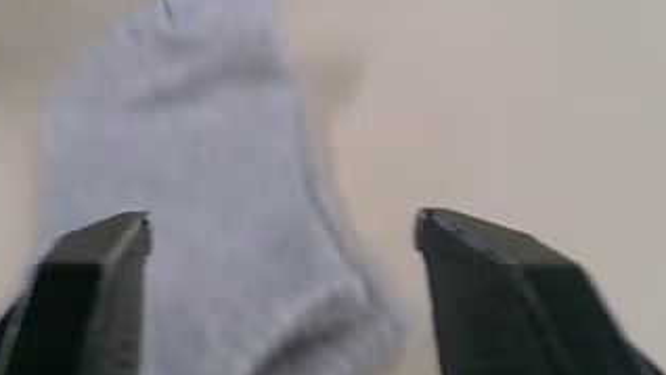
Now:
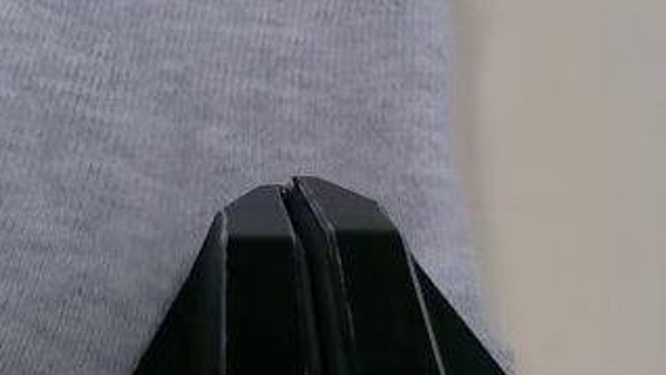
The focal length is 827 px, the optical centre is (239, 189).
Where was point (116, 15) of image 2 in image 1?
[183, 143]
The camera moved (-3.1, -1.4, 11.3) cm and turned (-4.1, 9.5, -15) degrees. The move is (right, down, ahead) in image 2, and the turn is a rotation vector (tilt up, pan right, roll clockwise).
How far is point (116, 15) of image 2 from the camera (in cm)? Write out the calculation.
Match in image 1: (183, 143)
Lens distortion: small
Without the rotation = (183, 143) rotated by (4.1, -9.5, 15) degrees = (65, 50)
Parallax in x = 65 - 116 = -51 px
Pixels from centre = 65 - 239 = -174 px
Depth = (focal length · move right - pixels from centre · move ahead) / parallax = (827 · (-3.1) - (-174) · 11.3) / (-51) = (-2563.7 - (-1966.2)) / (-51) = -597.5 / (-51) = 11.7 cm
